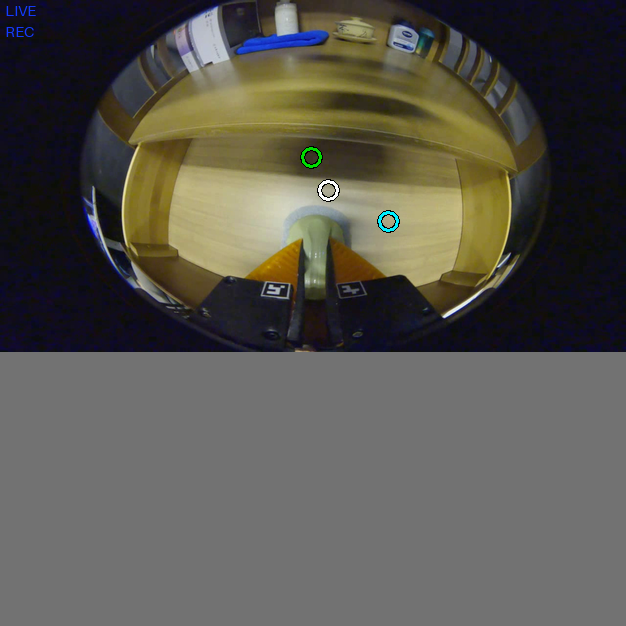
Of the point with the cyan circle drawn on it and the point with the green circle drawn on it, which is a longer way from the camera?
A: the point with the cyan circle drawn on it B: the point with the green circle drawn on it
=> B
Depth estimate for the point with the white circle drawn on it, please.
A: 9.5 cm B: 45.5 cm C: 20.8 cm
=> C
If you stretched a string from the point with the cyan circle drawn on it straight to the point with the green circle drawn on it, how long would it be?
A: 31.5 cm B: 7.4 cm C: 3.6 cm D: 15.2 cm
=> D
